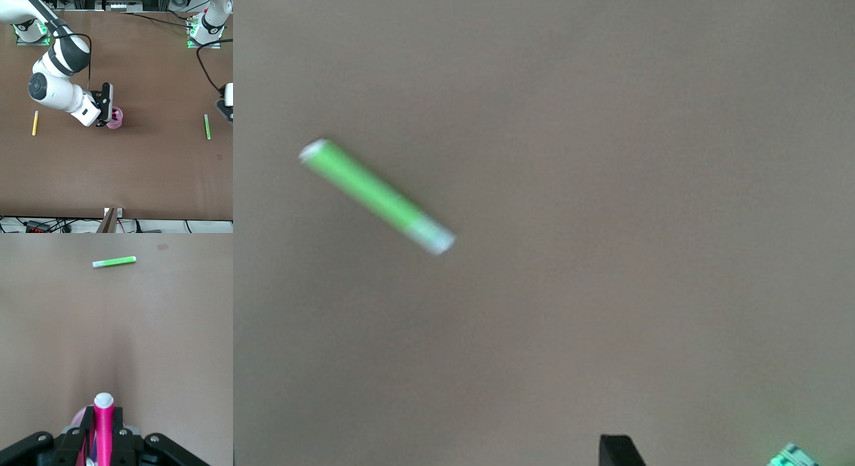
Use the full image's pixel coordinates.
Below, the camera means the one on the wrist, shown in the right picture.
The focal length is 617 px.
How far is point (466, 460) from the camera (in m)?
0.578
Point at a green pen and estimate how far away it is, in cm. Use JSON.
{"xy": [376, 199], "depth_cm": 47.7}
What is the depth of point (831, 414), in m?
0.606
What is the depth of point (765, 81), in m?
0.482
